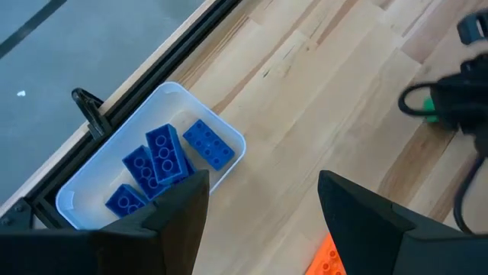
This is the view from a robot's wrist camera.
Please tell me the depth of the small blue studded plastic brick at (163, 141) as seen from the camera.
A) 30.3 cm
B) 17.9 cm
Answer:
A) 30.3 cm
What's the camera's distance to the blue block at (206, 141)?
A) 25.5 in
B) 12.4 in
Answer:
B) 12.4 in
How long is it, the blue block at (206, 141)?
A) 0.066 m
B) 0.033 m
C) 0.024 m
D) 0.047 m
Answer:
A) 0.066 m
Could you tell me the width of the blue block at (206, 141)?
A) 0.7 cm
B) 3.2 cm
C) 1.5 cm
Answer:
B) 3.2 cm
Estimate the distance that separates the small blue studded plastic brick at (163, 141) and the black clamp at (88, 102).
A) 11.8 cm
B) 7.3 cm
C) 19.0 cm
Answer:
A) 11.8 cm
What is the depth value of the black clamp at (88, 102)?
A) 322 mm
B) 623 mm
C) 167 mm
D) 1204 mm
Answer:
A) 322 mm
